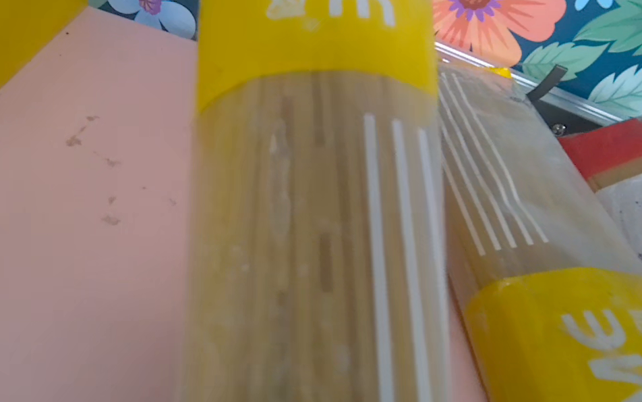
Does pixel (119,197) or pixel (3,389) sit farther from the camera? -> Pixel (119,197)
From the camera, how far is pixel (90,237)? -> 14.6 centimeters
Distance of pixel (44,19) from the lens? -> 19.3 centimeters
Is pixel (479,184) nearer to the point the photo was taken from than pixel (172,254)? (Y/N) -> N
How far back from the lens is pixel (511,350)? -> 14.4 centimeters
